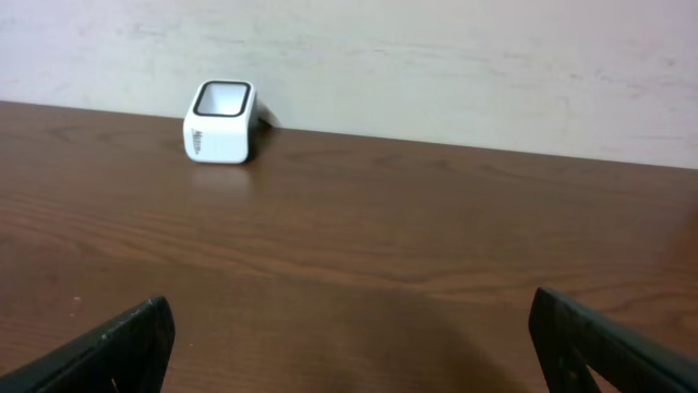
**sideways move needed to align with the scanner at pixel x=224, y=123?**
left by 16.7 centimeters

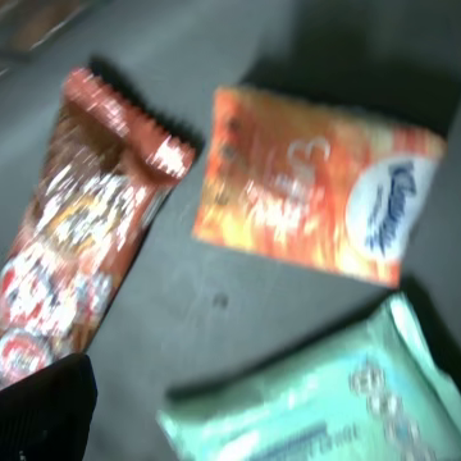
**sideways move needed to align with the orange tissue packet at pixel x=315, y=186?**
right by 0.9 centimeters

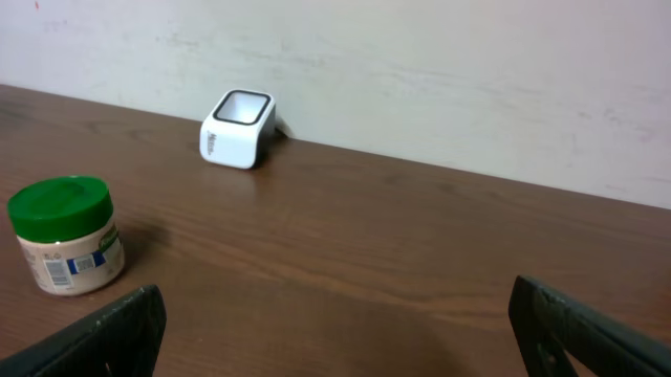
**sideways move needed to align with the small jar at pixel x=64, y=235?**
left by 20.4 centimeters

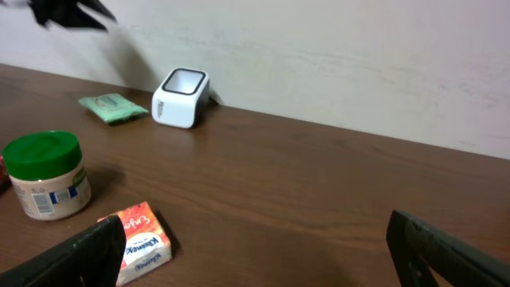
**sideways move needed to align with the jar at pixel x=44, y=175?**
left by 20.8 centimeters

